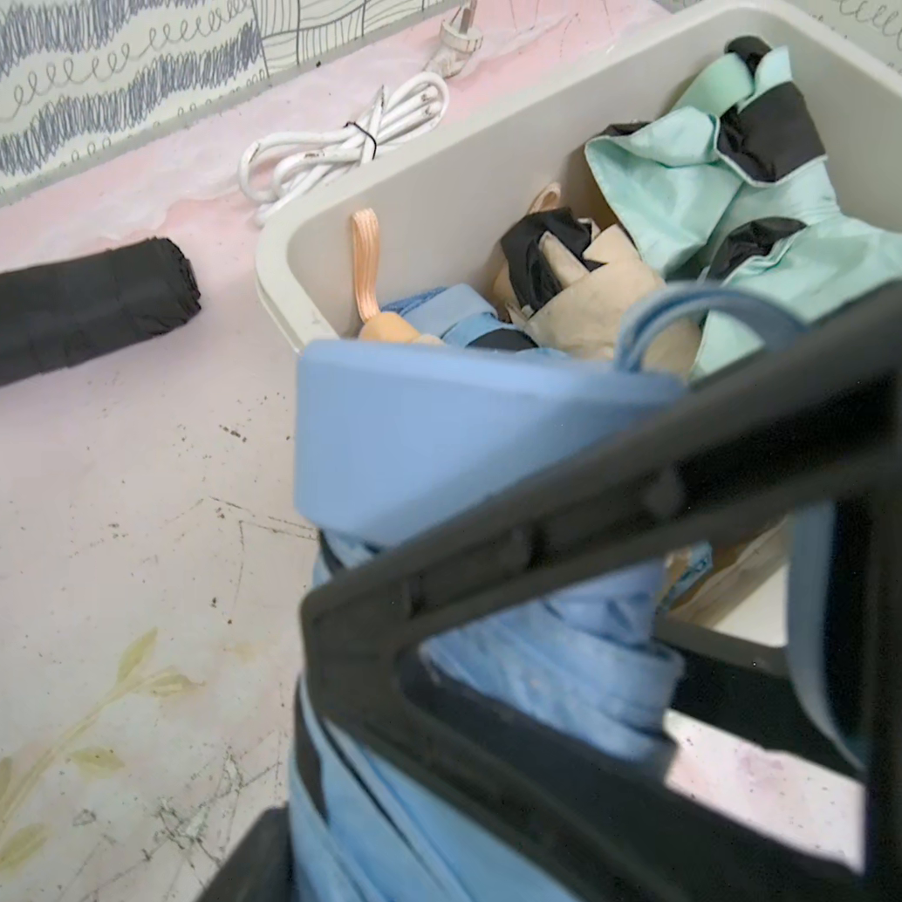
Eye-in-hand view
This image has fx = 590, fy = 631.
how far left or right do the fingers have to go to be in line with the mint-green umbrella at (755,234) right 137 millimetres
Estimate how far from the lens the mint-green umbrella at (755,234) is. 261 millimetres
